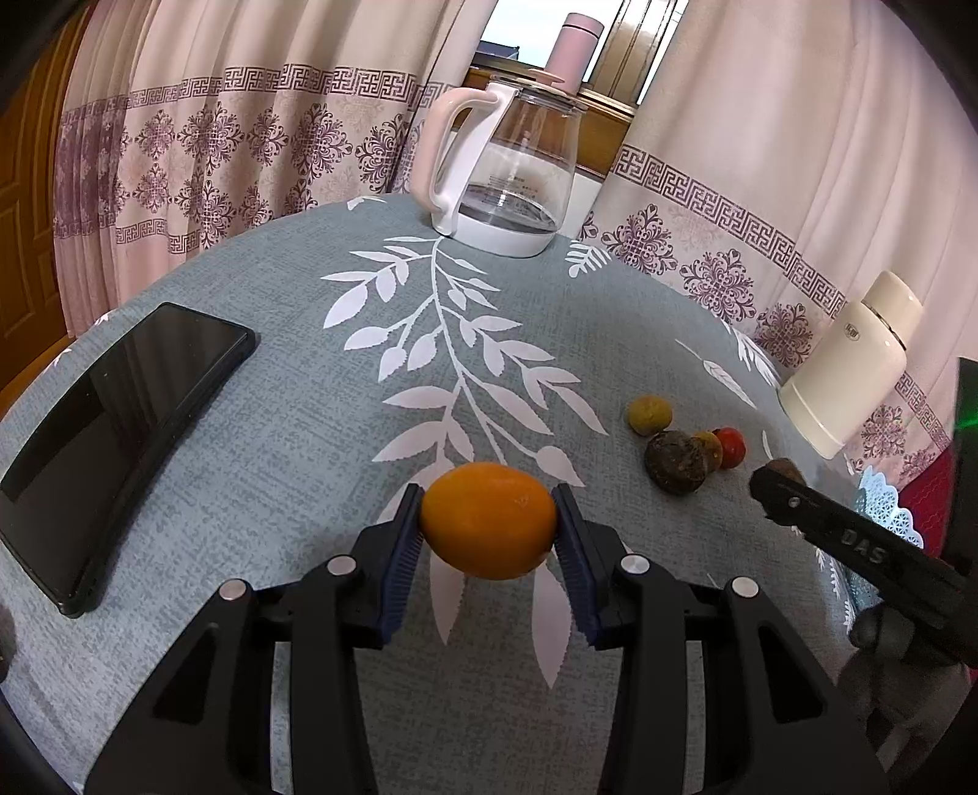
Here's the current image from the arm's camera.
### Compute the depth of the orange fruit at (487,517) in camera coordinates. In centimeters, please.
9.7 cm

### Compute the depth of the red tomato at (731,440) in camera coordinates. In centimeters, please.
22.5 cm

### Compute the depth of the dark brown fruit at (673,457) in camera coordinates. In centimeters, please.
19.3 cm

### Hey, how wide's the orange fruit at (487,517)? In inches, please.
1.5 in

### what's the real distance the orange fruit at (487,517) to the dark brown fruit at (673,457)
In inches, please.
5.7 in

